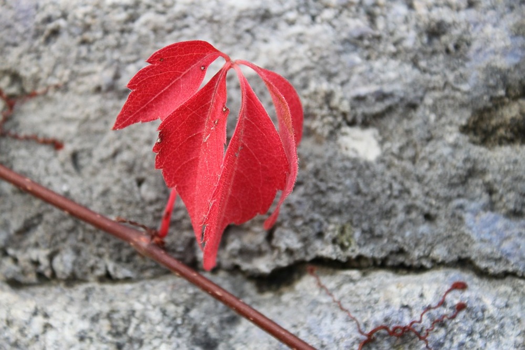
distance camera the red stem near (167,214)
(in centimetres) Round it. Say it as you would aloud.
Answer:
Nineteen centimetres
